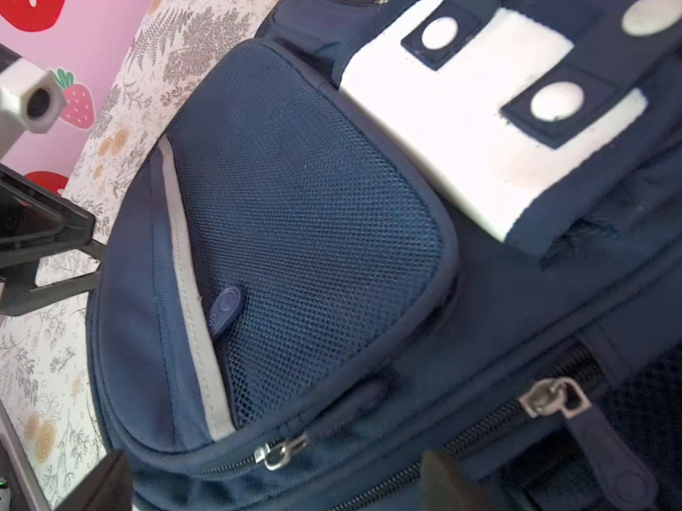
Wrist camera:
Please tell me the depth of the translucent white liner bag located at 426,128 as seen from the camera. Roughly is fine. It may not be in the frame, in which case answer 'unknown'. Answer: unknown
How far does the camera sit from pixel 26,186? Roughly is fine. Answer: 0.17 m
what depth is pixel 368,319 at
Roughly is fine. Answer: 0.13 m
